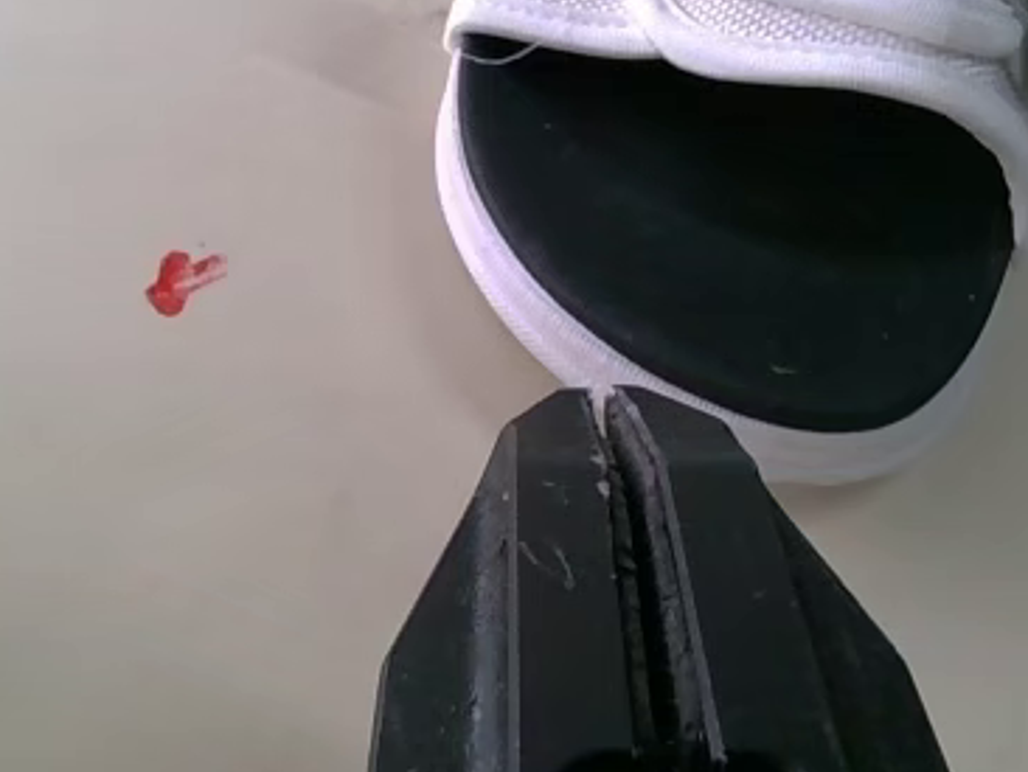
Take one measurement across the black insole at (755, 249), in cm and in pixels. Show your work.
True span ≈ 7.8 cm
Opposite edges: (484, 207), (998, 287)
Span in pixels = √((998 − 484)² + (287 − 207)²) = 520 px
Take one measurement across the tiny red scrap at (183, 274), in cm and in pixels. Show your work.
True span ≈ 1.3 cm
Opposite edges: (149, 302), (206, 256)
Span in pixels = √((206 − 149)² + (302 − 256)²) = 73 px
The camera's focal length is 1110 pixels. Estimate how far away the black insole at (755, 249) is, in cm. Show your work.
Depth = focal length × true span / span in pixels = 1110 × 7.8 / 520 = 16.6 cm
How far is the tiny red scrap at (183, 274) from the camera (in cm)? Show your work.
Depth = focal length × true span / span in pixels = 1110 × 1.3 / 73 = 19.8 cm
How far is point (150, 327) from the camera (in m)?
0.180
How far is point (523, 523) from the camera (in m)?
0.071
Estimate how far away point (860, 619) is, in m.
0.067
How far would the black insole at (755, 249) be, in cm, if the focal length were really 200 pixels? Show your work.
Depth = focal length × true span / span in pixels = 200 × 7.8 / 520 = 3.0 cm
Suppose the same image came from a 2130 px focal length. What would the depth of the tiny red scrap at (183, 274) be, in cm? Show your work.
Depth = focal length × true span / span in pixels = 2130 × 1.3 / 73 = 37.9 cm
